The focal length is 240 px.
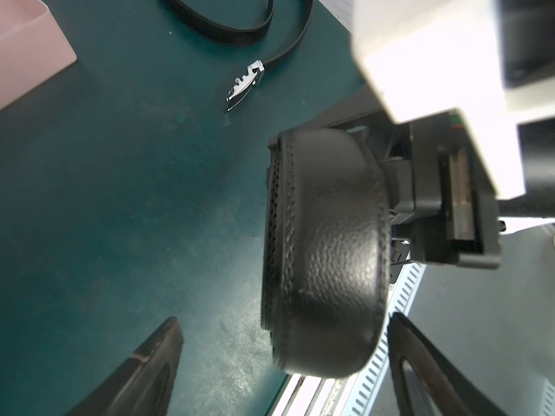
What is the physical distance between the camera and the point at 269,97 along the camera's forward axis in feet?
1.291

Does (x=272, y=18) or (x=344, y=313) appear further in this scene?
(x=272, y=18)

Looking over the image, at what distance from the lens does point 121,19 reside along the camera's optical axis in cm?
34.0

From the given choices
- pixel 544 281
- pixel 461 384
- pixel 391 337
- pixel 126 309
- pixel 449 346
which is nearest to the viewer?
pixel 461 384

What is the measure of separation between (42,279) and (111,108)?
0.696 feet

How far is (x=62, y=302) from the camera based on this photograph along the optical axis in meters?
0.267

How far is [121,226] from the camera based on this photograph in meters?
0.297

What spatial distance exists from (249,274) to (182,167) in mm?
170

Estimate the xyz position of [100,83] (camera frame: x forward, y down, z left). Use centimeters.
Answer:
(31.7, -16.0, 24.2)

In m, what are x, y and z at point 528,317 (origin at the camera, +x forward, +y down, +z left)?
(0.481, 0.206, -0.509)

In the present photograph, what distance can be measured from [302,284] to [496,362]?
587 mm

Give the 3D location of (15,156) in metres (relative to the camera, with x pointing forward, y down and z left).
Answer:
(0.276, -0.058, 0.311)

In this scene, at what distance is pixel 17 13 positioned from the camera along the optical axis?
0.291m

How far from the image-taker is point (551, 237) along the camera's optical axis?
1.804 feet

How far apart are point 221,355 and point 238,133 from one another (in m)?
0.294

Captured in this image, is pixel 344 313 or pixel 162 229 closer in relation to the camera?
pixel 344 313

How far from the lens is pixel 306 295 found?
0.075 m

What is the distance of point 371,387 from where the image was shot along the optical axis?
36.0cm

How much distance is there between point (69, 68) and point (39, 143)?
4.06 inches

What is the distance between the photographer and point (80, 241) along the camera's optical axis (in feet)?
0.924

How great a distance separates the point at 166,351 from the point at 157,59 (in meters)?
0.393

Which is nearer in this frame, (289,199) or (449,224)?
(289,199)

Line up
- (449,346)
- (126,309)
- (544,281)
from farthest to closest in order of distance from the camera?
(544,281) > (449,346) > (126,309)
